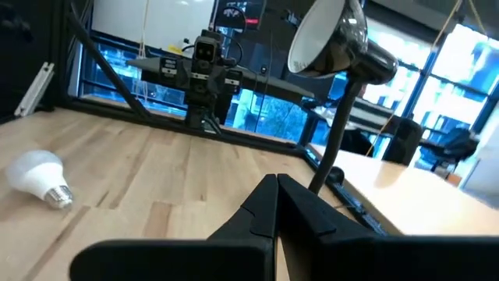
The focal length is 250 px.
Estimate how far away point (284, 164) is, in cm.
75.2
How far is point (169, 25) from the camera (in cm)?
297.4
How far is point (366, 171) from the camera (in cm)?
102.0
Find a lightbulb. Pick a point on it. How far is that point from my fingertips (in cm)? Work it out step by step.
Where the fingertips would meet: pixel (278, 185), depth ≈ 10.9 cm
Lightbulb: pixel (33, 172), depth ≈ 32.5 cm
Forward = object depth - fingertip depth = 32.5 - 10.9 = 21.6 cm
Right of the fingertips ≈ -29.8 cm
Down from the fingertips ≈ 2.0 cm
Total distance = √(forward² + right² + down²) = √(21.6² + (-29.8)² + 2.0²) = 36.9 cm
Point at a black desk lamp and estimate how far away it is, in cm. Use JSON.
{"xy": [333, 49], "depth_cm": 32.6}
